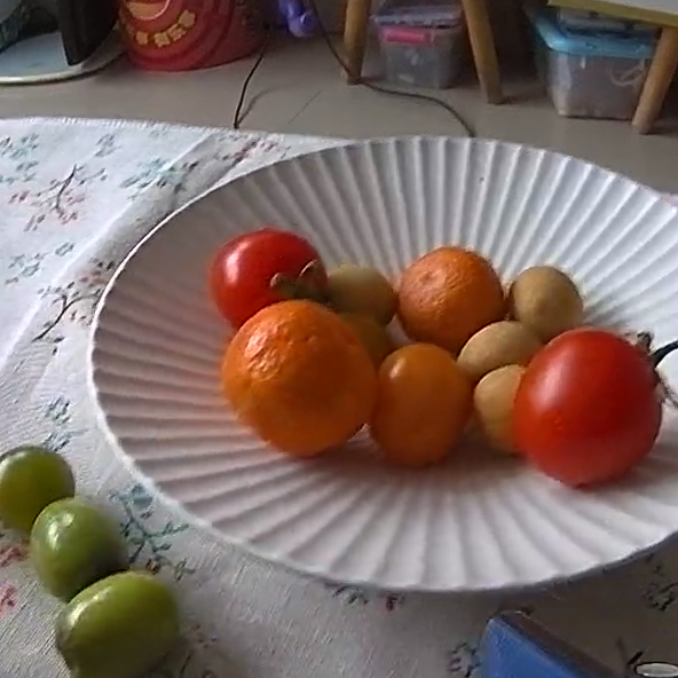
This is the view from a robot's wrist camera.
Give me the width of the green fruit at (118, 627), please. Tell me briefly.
The green fruit at (118, 627) is roughly 3.2 cm across.
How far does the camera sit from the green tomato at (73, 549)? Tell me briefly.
The green tomato at (73, 549) is at a depth of 22.7 cm.
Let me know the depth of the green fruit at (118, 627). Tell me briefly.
From the lens, the green fruit at (118, 627) is about 20.6 cm away.
